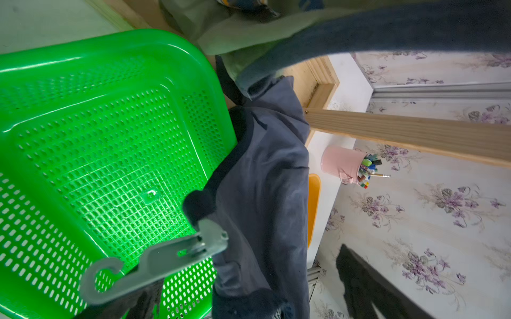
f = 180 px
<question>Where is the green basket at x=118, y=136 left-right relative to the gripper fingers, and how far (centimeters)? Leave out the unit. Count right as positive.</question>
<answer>-18.8</answer>
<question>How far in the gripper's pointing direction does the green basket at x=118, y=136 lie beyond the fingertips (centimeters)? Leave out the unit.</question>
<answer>17.4</answer>
